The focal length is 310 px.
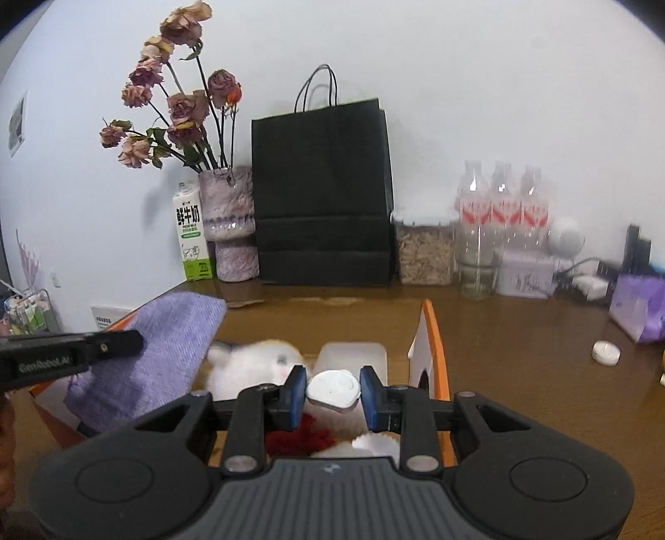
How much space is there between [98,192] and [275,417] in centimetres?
116.9

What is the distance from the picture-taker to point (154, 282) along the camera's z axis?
87.2 centimetres

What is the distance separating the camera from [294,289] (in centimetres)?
56.9

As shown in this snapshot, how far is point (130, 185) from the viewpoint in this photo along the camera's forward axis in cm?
76.5

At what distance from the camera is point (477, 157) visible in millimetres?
511

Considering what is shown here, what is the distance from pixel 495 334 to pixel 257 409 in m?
0.360

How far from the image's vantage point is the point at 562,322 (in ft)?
1.179

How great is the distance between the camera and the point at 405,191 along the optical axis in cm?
58.2

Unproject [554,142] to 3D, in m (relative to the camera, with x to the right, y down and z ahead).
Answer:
(0.443, -0.316, 0.443)

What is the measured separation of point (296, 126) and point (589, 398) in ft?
1.926

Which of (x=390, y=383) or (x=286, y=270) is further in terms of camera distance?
(x=286, y=270)

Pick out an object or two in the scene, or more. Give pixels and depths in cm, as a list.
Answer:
- translucent container (353, 357): 26.4 cm
- white plush toy (249, 366): 17.1 cm

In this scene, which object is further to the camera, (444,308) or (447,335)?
(444,308)

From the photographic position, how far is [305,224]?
547 millimetres

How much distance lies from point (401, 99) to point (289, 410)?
61.4 centimetres

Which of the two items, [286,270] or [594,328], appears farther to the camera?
[286,270]

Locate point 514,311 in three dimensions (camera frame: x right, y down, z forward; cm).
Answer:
(27.2, 1.9, 41.1)

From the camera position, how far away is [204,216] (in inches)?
23.26
